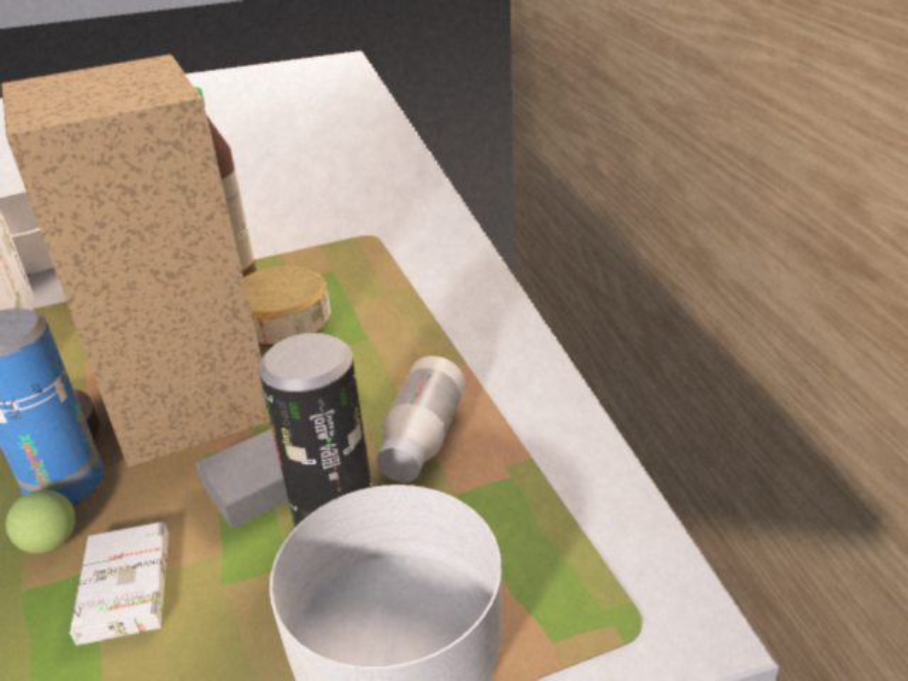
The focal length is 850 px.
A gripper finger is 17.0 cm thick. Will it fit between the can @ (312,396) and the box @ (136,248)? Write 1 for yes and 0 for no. 0
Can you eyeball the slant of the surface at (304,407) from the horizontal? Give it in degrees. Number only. 90
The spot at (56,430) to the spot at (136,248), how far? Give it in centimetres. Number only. 12.9
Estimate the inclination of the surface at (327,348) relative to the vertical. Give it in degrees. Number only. 90
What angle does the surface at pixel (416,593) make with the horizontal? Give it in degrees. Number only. 0
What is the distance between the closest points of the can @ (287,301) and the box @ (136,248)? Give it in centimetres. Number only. 0.8
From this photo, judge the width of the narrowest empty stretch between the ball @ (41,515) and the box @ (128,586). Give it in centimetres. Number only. 1.2
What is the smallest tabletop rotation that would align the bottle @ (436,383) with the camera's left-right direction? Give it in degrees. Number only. 75
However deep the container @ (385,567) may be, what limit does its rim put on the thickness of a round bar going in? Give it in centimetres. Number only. 11.8
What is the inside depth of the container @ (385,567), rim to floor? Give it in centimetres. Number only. 5.7
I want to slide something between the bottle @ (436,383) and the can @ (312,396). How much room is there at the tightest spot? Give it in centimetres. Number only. 1.5
